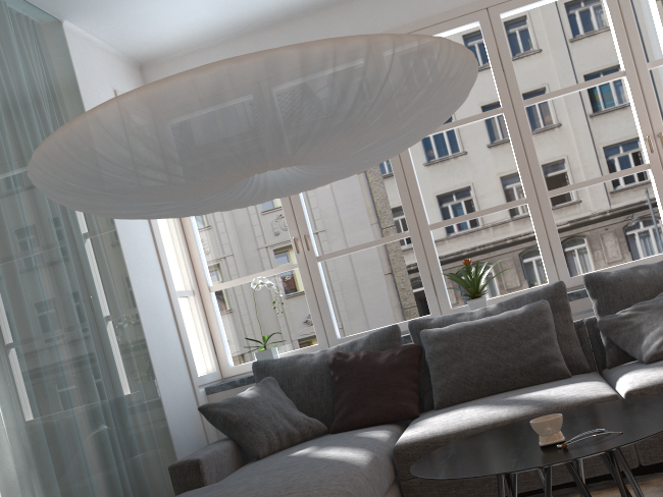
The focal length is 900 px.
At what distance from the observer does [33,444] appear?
10.8ft

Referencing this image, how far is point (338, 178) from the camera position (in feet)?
10.7

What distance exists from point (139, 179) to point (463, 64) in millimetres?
997

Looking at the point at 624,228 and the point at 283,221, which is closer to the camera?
the point at 624,228

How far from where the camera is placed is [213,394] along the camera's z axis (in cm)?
510

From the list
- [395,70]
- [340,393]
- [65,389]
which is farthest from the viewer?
[340,393]

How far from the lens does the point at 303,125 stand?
8.13 ft

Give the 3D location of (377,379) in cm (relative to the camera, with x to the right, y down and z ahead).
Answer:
(23, 64, 439)

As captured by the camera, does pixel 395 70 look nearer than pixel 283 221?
Yes

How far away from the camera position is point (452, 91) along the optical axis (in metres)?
2.76

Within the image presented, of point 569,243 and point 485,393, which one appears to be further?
point 569,243

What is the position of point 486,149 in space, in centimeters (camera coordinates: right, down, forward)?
(1016, -649, 5977)

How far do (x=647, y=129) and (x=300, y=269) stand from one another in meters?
2.10

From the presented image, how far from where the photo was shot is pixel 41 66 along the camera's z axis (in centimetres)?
430

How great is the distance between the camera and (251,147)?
2.51 metres

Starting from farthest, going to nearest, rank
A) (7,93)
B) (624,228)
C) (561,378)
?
(624,228)
(561,378)
(7,93)

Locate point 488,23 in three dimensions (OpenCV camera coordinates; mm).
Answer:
(884, -1261, 5190)

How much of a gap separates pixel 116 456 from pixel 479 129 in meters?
57.7

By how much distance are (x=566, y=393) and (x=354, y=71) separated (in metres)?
1.92

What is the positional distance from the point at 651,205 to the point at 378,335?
5401 cm

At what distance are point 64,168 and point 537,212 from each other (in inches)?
124

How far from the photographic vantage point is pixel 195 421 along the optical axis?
4.83 m

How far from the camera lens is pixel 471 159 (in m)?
60.2
